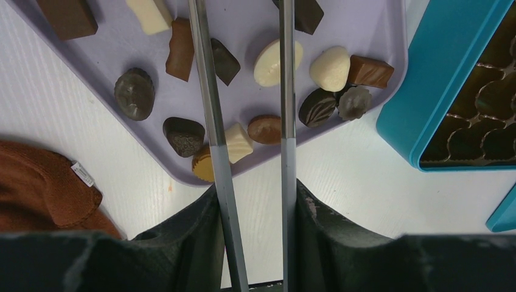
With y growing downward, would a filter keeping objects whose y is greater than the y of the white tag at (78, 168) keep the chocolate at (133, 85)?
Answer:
No.
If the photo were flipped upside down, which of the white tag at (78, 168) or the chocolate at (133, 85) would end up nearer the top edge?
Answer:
The white tag.
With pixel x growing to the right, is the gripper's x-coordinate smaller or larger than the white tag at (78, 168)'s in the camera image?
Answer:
Larger.
